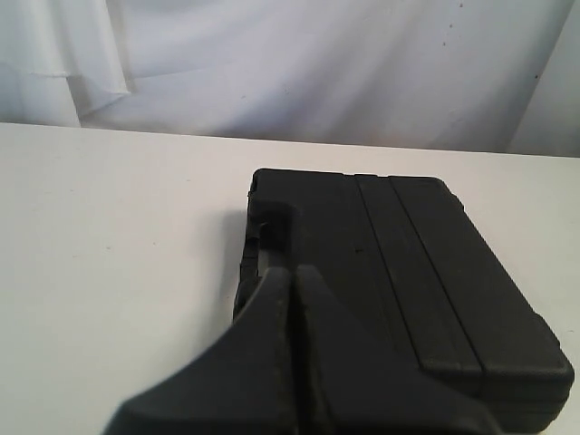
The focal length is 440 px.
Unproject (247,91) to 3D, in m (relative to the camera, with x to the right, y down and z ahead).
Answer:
(-0.067, -0.175, 0.742)

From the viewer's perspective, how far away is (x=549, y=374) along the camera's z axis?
0.236 meters

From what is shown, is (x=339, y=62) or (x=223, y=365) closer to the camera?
(x=223, y=365)

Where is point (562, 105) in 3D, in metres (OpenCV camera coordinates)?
(0.463, -0.155, 0.762)

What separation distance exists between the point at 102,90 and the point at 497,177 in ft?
2.036

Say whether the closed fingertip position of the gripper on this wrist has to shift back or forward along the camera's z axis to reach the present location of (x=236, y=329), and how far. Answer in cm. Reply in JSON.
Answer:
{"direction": "back", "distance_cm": 3.6}

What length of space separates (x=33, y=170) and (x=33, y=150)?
6.1 cm

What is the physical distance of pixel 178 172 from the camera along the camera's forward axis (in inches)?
22.88

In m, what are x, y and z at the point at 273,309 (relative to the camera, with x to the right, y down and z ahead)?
(-0.003, 0.023, 0.092)

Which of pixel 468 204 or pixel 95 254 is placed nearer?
pixel 95 254

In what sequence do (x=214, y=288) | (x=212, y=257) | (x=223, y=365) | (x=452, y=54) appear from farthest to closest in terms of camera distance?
(x=452, y=54) > (x=212, y=257) > (x=214, y=288) > (x=223, y=365)

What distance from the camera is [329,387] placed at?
0.204ft

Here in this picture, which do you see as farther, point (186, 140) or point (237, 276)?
point (186, 140)

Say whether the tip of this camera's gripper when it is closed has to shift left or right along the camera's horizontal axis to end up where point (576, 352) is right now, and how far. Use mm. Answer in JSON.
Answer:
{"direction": "right", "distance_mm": 229}

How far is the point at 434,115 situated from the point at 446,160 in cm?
15.3

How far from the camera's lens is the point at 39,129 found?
2.187 ft

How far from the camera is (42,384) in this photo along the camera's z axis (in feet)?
1.006

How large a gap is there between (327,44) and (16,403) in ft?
1.994

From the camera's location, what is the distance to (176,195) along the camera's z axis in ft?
1.744

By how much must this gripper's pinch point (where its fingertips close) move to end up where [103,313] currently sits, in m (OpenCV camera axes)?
(-0.152, 0.062, 0.246)

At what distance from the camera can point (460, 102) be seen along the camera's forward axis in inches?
30.53

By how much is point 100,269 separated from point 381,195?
26.4 cm

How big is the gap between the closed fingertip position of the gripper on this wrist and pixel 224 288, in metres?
0.289

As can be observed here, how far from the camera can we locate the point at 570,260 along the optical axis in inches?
18.38

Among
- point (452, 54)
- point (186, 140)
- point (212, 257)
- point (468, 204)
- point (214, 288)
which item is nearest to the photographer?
point (214, 288)

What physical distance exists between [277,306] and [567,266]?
0.466 m

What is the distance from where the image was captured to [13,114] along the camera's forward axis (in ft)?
2.351
